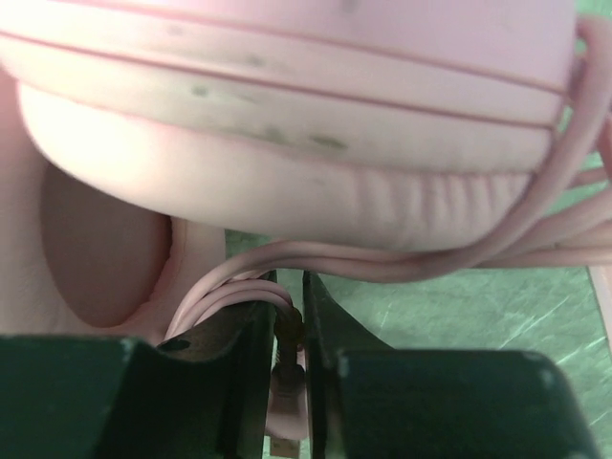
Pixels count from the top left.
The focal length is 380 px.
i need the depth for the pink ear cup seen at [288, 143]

The pink ear cup seen at [288, 143] sits about 7.5 centimetres away.

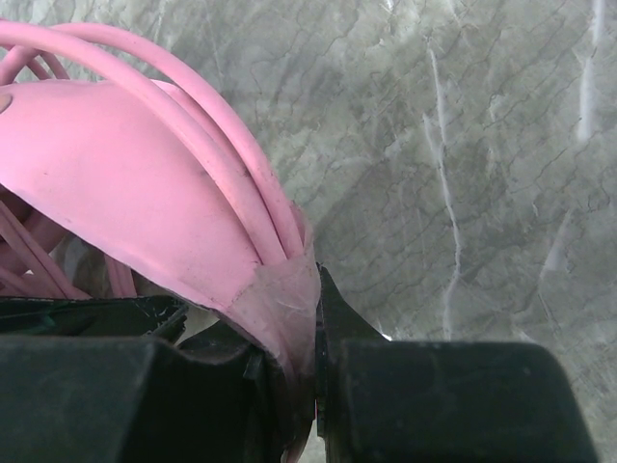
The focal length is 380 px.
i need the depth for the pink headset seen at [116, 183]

The pink headset seen at [116, 183] sits about 8.4 centimetres away.

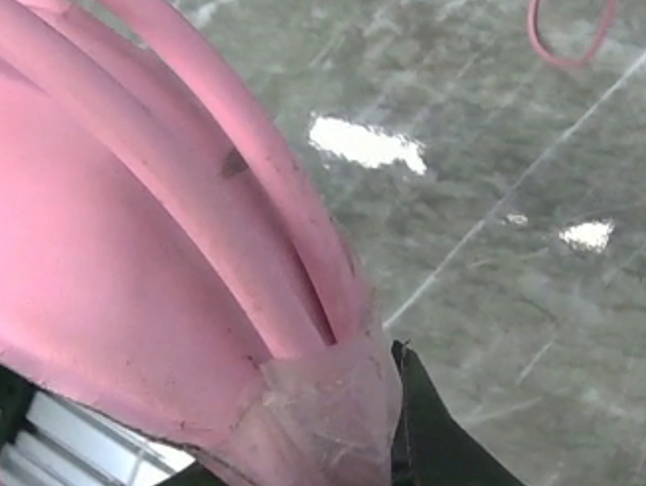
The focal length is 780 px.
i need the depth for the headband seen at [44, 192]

The headband seen at [44, 192] sits about 8.7 centimetres away.

